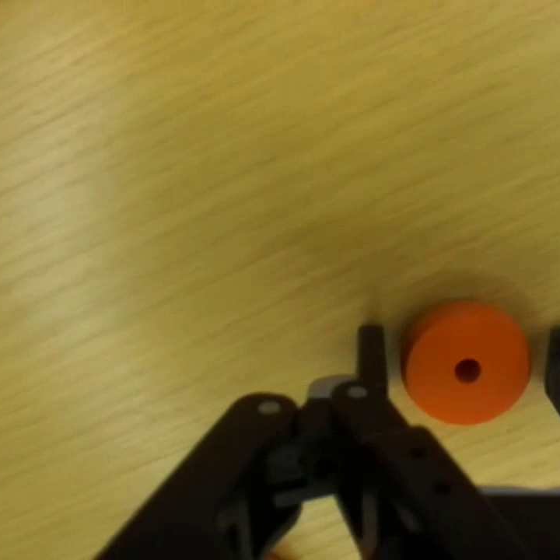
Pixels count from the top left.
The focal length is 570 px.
Judging by the image, how wide do you think the orange disc near (465, 344) is? A rough figure will do. Reply in plain English. Answer: Around 4cm across.
Work out how far the orange disc near (465, 344) is from the camera's viewpoint. A rough figure will do. Reply in plain English. Answer: 16cm, roughly.
